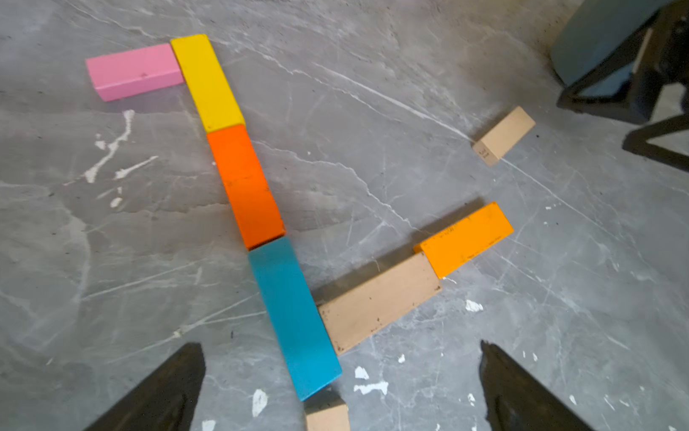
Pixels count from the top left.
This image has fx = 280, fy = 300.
From the lens, the surface at [621, 427] is about 23 cm away.
The camera's distance to the surface at [330, 12] comes out to 30 cm.
From the viewpoint of this photo, the surface at [638, 358] is 25 cm away.
From the lens, the surface at [175, 106] is about 22 cm away.
The surface at [335, 316] and the surface at [219, 304] sit about 8 cm from each other.
